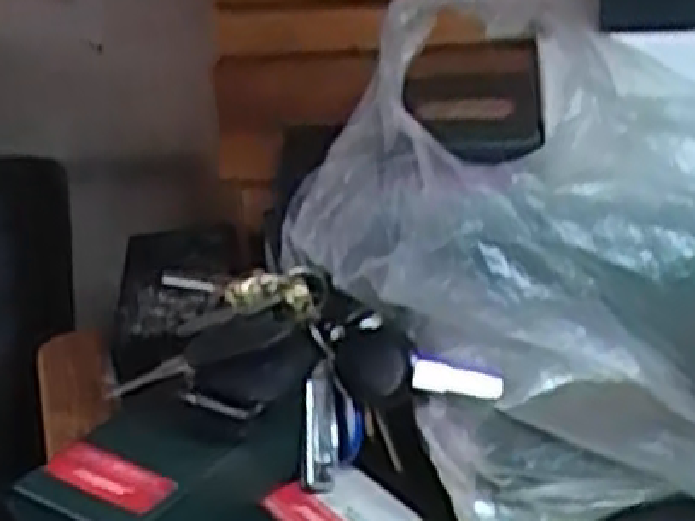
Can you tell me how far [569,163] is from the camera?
0.401 meters

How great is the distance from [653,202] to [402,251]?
88 millimetres

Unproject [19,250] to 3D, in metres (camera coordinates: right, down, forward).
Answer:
(-0.203, -0.006, 0.724)

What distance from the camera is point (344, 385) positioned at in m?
0.461

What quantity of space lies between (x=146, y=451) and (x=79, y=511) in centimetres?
4.2

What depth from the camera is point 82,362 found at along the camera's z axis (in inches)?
24.34

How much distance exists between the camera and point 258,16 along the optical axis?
617 millimetres

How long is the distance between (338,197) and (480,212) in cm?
6.5

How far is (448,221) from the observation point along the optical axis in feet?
1.364

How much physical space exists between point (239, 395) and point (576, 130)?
0.497 feet

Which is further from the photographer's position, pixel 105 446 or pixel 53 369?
pixel 53 369

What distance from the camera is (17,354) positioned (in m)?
0.717

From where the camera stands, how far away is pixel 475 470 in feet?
1.370

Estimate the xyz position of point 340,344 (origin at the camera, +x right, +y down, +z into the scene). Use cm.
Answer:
(-0.3, 3.3, 46.5)

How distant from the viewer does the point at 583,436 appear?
0.413m

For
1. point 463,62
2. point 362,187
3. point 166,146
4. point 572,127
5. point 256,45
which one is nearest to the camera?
point 572,127

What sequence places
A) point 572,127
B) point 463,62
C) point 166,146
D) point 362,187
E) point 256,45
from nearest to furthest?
point 572,127 < point 362,187 < point 463,62 < point 256,45 < point 166,146

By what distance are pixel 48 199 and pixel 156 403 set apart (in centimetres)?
30.6

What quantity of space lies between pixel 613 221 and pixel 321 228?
0.366 feet

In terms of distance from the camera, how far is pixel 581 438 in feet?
1.358

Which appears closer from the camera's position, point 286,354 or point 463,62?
point 286,354

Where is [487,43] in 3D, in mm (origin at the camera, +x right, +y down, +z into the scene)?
(65, -102, 562)

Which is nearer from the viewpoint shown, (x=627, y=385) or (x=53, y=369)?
(x=627, y=385)
